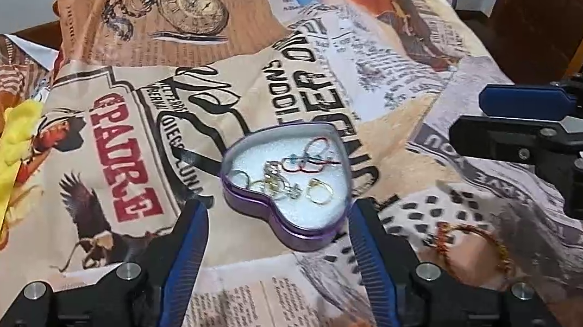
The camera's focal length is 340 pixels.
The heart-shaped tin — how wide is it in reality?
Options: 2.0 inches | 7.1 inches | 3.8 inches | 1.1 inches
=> 3.8 inches
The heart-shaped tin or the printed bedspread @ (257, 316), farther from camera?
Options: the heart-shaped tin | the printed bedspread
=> the heart-shaped tin
